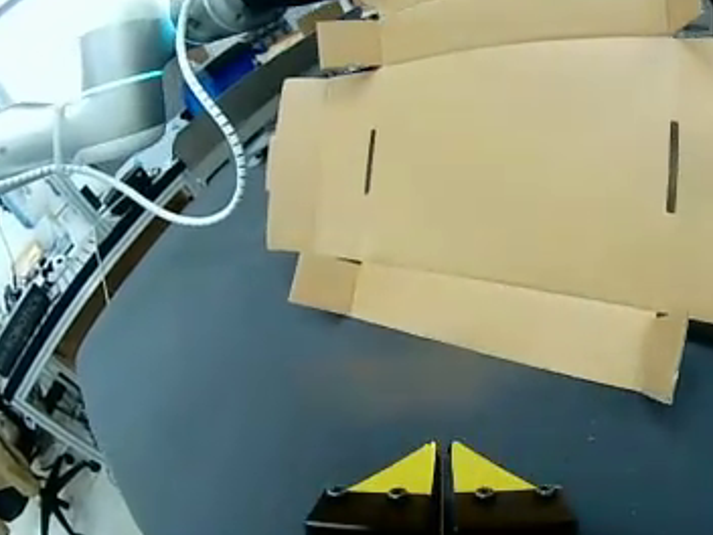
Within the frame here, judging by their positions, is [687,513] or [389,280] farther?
[389,280]

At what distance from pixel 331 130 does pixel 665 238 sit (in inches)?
9.40

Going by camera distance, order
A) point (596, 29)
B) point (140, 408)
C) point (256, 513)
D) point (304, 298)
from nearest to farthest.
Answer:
point (596, 29), point (256, 513), point (304, 298), point (140, 408)

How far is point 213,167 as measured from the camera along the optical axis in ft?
6.152

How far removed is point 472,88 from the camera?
227mm

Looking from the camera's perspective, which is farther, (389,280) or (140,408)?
(140,408)

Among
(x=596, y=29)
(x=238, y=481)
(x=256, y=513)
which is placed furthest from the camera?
(x=238, y=481)

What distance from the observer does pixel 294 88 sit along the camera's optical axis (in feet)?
1.045

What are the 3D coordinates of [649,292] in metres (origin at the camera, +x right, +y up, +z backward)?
(0.132, -0.010, -0.162)

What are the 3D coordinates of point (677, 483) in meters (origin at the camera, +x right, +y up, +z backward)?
(0.122, -0.085, -0.116)

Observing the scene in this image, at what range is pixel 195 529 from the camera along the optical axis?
227 millimetres

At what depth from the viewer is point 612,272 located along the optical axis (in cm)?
17.5

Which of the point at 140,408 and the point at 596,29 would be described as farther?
the point at 140,408

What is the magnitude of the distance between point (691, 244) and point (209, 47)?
11.828ft

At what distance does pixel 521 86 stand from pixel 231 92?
5.953ft

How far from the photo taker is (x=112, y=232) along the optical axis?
1.189 meters

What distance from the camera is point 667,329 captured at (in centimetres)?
14.6

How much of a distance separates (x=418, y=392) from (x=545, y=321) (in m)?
0.077

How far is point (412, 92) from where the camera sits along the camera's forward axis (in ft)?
0.848

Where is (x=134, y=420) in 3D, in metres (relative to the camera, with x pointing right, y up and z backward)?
(-0.218, -0.136, -0.349)

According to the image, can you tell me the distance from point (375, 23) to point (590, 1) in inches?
5.78

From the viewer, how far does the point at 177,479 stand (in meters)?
0.267

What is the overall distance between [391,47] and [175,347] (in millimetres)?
328
